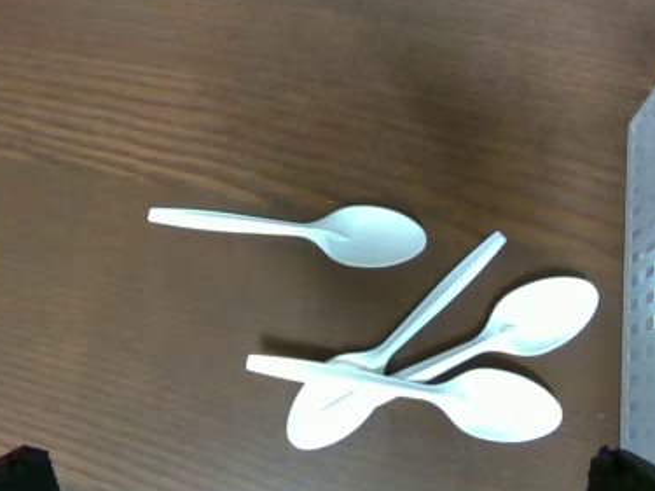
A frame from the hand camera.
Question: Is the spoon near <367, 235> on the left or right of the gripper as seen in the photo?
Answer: Right.

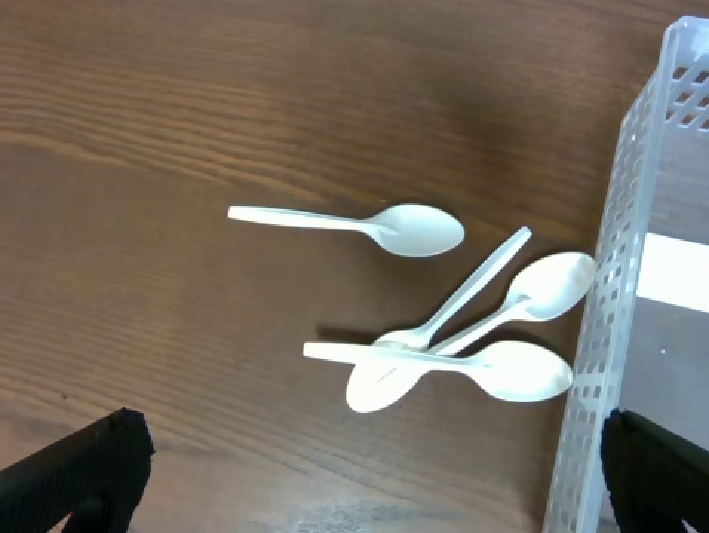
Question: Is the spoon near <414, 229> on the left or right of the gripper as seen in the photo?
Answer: Right.

